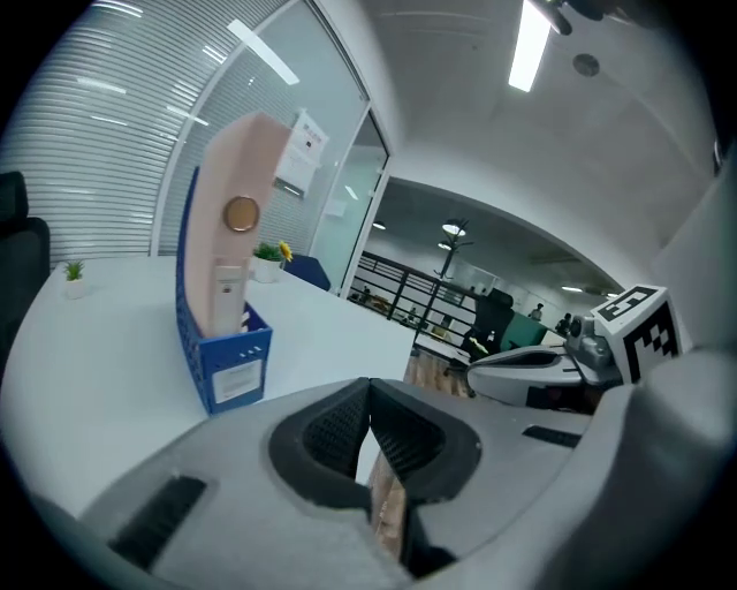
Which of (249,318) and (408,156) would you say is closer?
(249,318)

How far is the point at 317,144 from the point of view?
0.96 m

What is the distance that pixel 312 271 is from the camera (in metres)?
1.25

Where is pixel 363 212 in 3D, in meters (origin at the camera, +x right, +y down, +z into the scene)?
(-0.069, -1.065, 2.152)

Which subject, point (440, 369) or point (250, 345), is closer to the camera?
point (250, 345)

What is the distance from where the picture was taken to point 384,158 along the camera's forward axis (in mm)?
1978

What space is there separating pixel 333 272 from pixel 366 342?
172.6 cm

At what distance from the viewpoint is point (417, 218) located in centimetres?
458.3

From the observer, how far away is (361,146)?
4.802ft

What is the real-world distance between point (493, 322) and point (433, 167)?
2.19 m

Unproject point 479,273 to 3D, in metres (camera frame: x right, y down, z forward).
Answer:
(3.096, -0.563, 4.361)

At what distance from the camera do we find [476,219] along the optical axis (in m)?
3.98

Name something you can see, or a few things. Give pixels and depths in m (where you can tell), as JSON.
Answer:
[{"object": "holder", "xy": [225, 357], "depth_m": 0.145}, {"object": "folder", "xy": [236, 242]}]

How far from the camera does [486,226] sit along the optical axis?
3.96 meters

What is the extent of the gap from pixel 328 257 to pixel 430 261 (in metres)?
3.55

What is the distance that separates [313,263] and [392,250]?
13.065 ft

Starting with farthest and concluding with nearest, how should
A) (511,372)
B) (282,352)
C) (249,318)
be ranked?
1. (282,352)
2. (249,318)
3. (511,372)

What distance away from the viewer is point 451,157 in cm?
189.0
